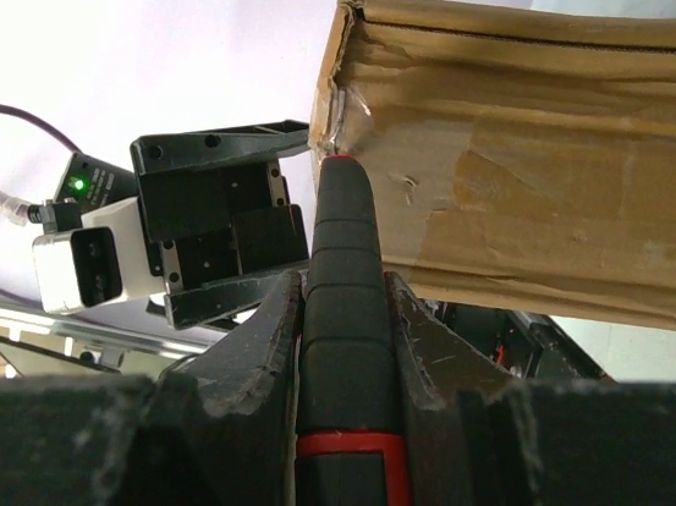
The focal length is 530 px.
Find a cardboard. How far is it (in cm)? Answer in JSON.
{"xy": [606, 158], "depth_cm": 20.5}
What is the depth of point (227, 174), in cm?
32.5
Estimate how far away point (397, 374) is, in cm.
9.7
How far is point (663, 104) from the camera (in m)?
0.197
